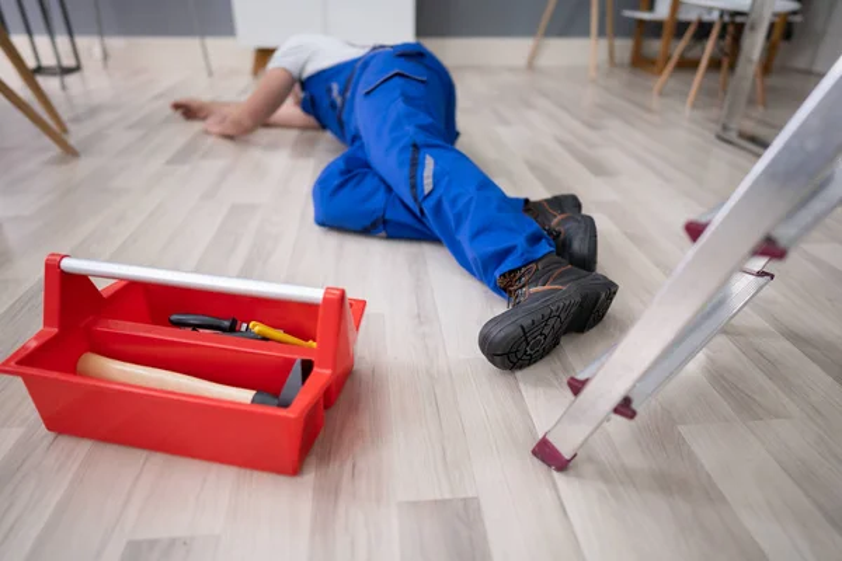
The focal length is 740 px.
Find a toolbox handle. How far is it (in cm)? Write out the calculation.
Position in the image: (191, 279)
Opposite edges: (59, 265), (323, 296)
Size in pixels = sqrt((323 - 59)^2 + (296 - 265)^2) = 266 px
Actual size: about 35.8 cm
Distance = focal length * actual size / size in pixels = 740 * 35.8 / 266 = 99.6 cm
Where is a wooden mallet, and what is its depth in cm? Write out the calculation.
Position in the image: (188, 383)
Opposite edges: (76, 369), (298, 391)
Size in pixels = sqrt((298 - 76)^2 + (391 - 369)^2) = 223 px
Actual size: about 31.8 cm
Distance = focal length * actual size / size in pixels = 740 * 31.8 / 223 = 105.5 cm
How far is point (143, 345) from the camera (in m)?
1.104
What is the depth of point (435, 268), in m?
1.561
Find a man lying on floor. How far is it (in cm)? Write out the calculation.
Position in the image: (425, 183)
Opposite edges: (274, 56), (598, 321)
Size in pixels = sqrt((598 - 274)^2 + (321 - 56)^2) = 419 px
Actual size: about 88.0 cm
Distance = focal length * actual size / size in pixels = 740 * 88.0 / 419 = 155.4 cm
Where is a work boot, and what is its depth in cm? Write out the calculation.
Position in the image: (543, 310)
Opposite edges: (483, 352), (598, 274)
Size in pixels = sqrt((598 - 483)^2 + (352 - 274)^2) = 139 px
Actual size: about 22.7 cm
Distance = focal length * actual size / size in pixels = 740 * 22.7 / 139 = 120.8 cm
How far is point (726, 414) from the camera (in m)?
1.144
